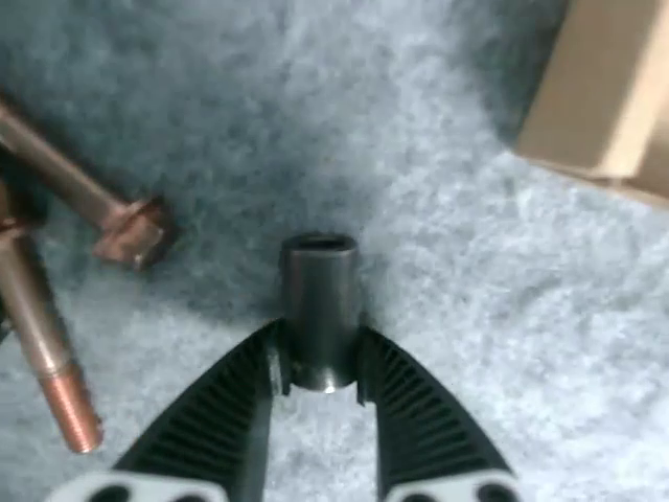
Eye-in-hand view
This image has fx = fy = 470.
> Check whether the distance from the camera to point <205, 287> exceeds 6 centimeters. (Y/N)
Y
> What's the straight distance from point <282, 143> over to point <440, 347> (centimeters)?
6.5 centimeters
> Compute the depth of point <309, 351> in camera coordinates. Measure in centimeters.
10.6 centimeters
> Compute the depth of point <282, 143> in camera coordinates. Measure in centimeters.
10.8 centimeters
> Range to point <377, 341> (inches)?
4.4 inches
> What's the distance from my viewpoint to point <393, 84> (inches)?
4.1 inches
